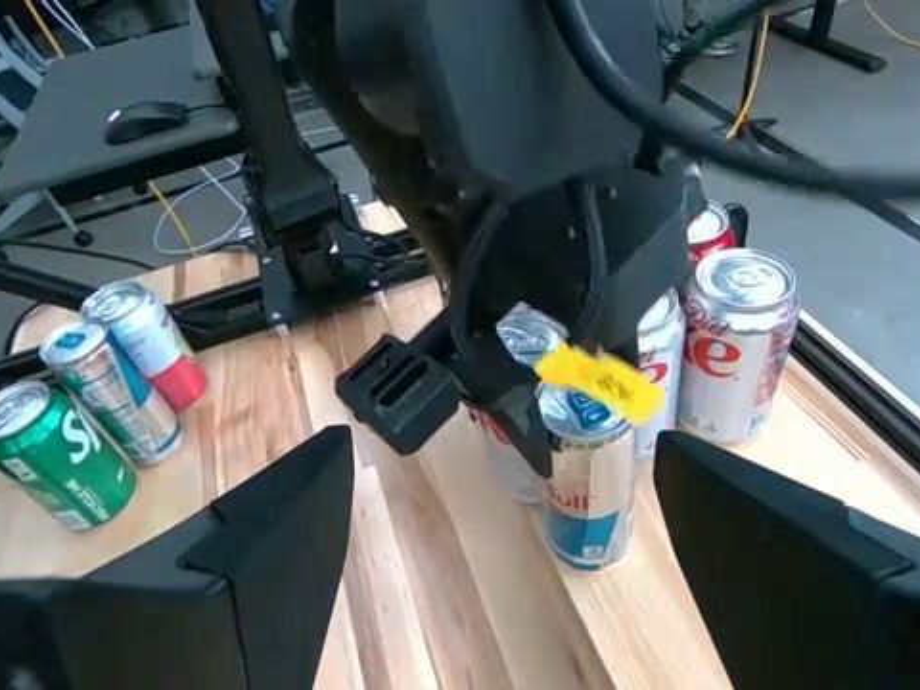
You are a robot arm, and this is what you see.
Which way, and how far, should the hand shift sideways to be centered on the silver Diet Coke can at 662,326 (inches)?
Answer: Right 4.0 inches
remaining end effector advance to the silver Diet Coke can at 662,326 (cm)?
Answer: About 23.4 centimetres
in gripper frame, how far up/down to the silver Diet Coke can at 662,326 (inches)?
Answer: Down 2.2 inches
